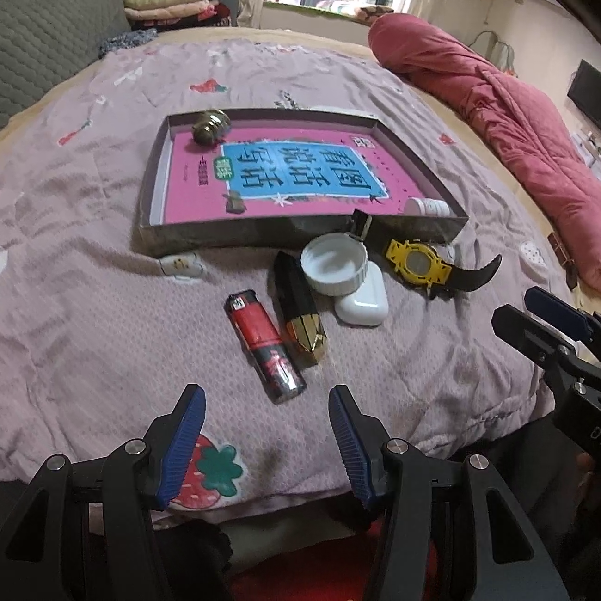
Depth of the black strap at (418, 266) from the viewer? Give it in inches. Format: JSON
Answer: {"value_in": 8.9}
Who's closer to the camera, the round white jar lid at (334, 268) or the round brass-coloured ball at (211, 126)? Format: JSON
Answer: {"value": "round white jar lid"}
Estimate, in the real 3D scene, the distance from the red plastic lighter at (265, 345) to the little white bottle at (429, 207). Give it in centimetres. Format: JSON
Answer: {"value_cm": 20.5}
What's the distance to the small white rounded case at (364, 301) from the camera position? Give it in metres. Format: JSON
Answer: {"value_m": 0.205}
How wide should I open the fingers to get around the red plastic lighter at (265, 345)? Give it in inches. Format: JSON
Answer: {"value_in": 0.9}
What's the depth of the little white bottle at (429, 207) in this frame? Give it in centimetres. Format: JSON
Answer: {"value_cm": 23.0}
